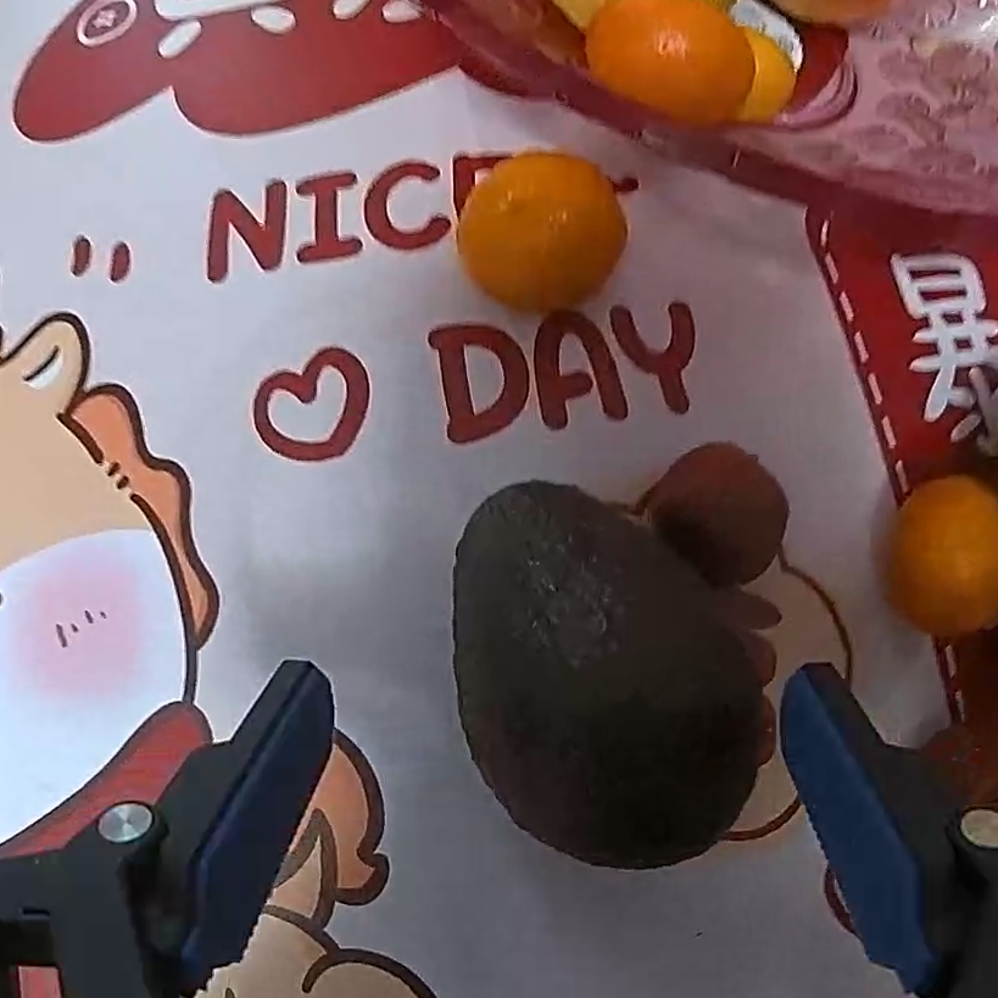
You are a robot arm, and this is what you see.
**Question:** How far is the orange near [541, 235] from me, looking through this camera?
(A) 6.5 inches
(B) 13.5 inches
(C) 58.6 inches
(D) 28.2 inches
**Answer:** A

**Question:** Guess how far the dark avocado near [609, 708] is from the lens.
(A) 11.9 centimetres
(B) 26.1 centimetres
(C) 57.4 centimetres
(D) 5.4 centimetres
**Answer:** A

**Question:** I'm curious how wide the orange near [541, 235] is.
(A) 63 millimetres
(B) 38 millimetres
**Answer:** B

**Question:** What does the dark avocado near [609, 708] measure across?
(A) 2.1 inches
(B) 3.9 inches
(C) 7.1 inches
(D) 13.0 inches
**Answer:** A

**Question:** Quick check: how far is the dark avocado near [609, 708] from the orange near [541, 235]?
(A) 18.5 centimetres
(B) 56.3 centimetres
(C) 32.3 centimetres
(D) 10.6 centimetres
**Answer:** D

